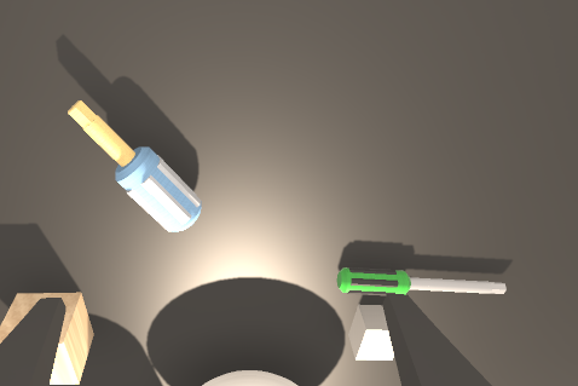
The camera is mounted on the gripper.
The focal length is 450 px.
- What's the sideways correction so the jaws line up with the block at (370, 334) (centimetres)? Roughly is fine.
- Probably 9 centimetres to the right.
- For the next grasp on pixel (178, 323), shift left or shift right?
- The answer is left.
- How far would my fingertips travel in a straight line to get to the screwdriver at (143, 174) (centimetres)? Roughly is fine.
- The screwdriver at (143, 174) is 11 centimetres away.
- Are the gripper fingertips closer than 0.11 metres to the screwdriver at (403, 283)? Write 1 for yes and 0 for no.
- 0
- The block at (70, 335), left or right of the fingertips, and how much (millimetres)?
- Best guess: 98 millimetres to the left.
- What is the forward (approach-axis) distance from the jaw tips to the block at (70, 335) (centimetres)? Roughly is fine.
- About 7 centimetres.
